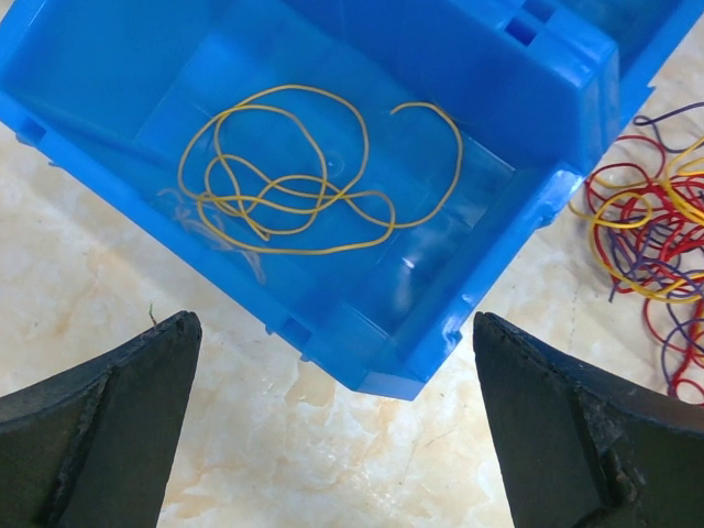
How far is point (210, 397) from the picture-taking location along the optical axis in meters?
0.30

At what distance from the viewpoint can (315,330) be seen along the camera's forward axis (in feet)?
0.61

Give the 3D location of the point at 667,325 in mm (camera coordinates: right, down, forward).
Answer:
(187, 36, 288)

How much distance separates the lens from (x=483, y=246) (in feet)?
0.81

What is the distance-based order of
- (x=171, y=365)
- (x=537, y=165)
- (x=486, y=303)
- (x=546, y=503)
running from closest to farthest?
1. (x=546, y=503)
2. (x=171, y=365)
3. (x=537, y=165)
4. (x=486, y=303)

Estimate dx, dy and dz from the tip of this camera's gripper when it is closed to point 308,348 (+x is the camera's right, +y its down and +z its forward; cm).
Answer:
(-1.1, 1.3, 3.5)

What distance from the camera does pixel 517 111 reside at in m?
0.22

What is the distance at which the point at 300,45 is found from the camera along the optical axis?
0.29 metres

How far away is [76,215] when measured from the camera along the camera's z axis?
0.985ft

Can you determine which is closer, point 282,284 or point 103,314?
point 282,284

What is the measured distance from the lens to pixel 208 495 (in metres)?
0.30

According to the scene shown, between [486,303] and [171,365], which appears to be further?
[486,303]

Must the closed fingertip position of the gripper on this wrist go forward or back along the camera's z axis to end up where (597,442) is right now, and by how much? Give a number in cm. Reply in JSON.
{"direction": "back", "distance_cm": 6.9}

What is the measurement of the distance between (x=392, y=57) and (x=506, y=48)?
8.6cm

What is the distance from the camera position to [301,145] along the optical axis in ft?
0.95

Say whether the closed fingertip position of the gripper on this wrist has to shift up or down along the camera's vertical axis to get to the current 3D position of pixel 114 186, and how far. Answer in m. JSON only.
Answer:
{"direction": "up", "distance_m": 0.050}

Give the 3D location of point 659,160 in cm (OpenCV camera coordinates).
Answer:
(18.1, -6.1, 28.5)

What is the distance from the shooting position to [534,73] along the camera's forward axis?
0.18 m

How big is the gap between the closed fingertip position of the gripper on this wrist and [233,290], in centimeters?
5.5

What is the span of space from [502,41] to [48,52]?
18.9 cm

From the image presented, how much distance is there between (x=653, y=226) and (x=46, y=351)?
38.1cm

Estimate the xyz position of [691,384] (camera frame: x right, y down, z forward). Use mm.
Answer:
(202, 72, 287)

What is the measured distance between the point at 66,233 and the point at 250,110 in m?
0.14

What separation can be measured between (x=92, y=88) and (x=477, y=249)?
0.21 m

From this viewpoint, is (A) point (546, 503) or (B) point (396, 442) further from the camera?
(B) point (396, 442)

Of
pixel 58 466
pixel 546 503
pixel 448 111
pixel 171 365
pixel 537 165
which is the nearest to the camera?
pixel 58 466

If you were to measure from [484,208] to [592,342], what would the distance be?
0.10m
